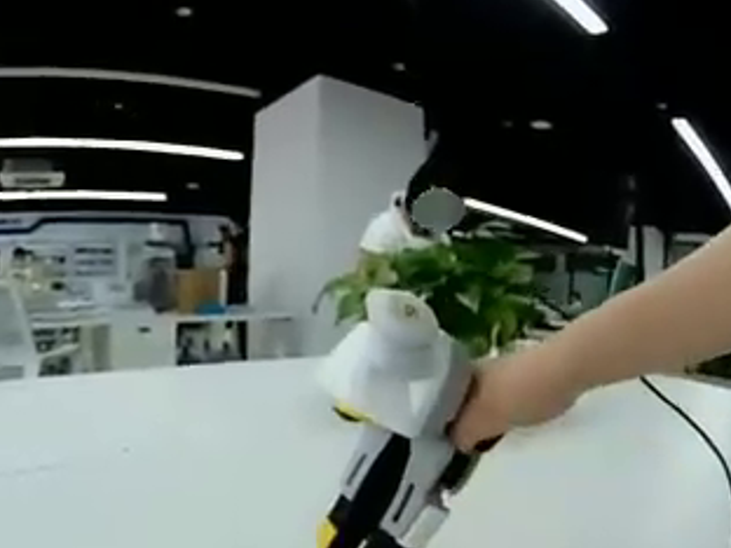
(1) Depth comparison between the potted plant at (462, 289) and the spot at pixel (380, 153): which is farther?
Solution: The spot at pixel (380, 153)
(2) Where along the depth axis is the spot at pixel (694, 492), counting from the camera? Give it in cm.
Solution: 46.8 centimeters
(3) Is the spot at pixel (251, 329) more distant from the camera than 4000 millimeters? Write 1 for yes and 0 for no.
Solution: 0
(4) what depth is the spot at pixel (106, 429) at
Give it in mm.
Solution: 612 millimeters
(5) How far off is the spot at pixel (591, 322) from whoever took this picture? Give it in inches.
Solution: 10.3 inches
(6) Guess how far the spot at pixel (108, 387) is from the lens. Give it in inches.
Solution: 34.1 inches
